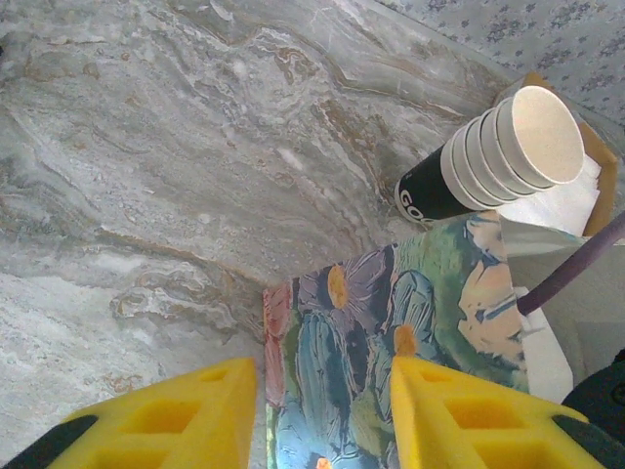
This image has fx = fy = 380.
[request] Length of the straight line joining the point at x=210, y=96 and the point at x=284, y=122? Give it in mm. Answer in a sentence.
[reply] It comes to 81 millimeters.
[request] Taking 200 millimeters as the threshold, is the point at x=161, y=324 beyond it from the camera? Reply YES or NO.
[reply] YES
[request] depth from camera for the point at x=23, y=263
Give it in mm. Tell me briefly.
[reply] Roughly 293 millimeters from the viewpoint.
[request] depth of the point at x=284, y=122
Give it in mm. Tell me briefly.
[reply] Maybe 419 millimeters.
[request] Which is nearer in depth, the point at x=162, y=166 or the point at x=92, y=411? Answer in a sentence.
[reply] The point at x=92, y=411 sits closer.
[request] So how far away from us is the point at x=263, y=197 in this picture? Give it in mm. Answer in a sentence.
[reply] I'd say 389 millimeters.
